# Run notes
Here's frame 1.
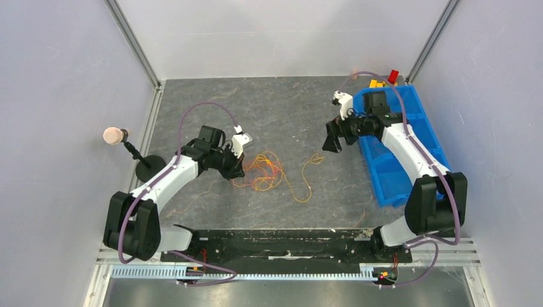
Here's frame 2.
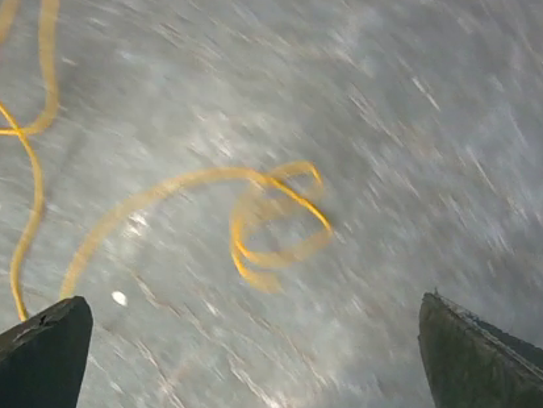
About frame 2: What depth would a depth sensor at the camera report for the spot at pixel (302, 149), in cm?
Approx. 29.2 cm.
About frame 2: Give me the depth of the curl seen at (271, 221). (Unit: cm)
Approx. 29.6 cm.
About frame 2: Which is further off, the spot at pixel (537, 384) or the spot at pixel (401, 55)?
The spot at pixel (401, 55).
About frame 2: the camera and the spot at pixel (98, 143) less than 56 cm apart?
Yes.
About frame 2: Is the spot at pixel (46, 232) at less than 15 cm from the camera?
No.
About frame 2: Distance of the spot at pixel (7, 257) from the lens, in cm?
Approx. 33.5 cm.
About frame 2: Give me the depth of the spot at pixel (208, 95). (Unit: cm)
Approx. 30.4 cm.
